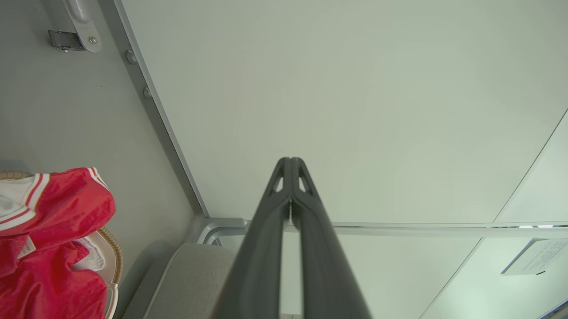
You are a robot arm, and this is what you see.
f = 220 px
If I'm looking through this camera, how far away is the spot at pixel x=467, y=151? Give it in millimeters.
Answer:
It's 619 mm away.
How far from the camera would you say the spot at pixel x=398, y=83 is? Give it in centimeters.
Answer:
53.4 cm from the camera.
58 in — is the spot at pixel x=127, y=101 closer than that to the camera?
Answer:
Yes
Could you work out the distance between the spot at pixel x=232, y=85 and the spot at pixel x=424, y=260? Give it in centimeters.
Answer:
Approximately 109.4 cm.
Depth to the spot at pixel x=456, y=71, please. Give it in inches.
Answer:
Roughly 19.7 in from the viewpoint.
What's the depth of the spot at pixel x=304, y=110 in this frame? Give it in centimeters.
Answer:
The spot at pixel x=304, y=110 sits about 60.6 cm away.
